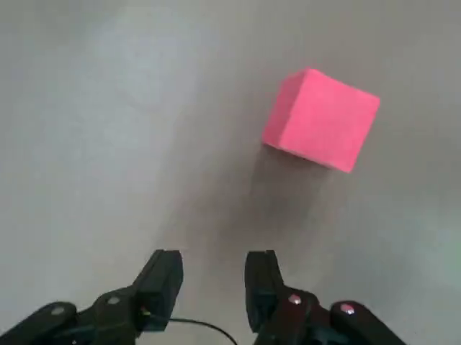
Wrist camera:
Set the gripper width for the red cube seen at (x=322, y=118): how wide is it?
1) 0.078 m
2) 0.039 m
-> 1) 0.078 m
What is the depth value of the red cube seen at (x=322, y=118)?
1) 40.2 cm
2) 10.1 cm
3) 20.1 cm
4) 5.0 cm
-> 3) 20.1 cm
